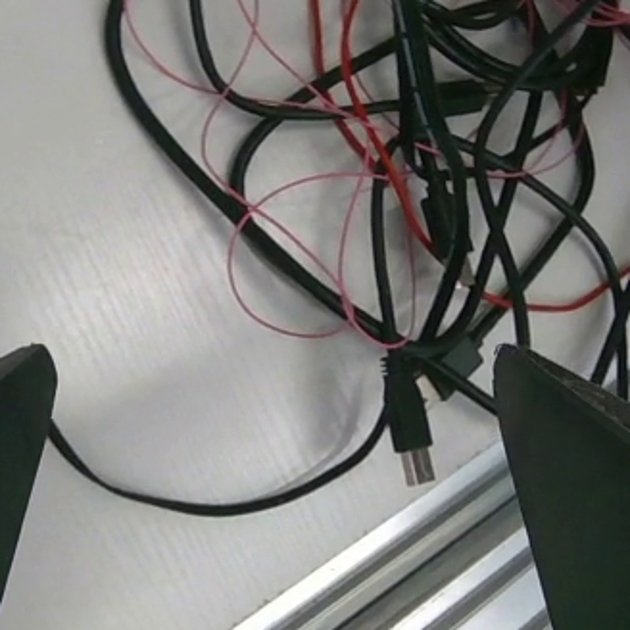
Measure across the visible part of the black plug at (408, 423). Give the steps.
True size ≈ 4.9 cm
Edge pixels: (391, 354), (423, 483)
Size in the image = √((423 − 391)² + (483 − 354)²) = 133 px
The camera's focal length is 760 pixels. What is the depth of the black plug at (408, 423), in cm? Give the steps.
Depth = focal length × true size / size in the image = 760 × 4.9 / 133 = 28.0 cm
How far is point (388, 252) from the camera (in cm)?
32.9
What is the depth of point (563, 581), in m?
0.115
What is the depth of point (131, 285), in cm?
28.8
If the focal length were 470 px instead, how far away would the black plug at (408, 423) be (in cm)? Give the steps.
Depth = focal length × true size / size in the image = 470 × 4.9 / 133 = 17.3 cm
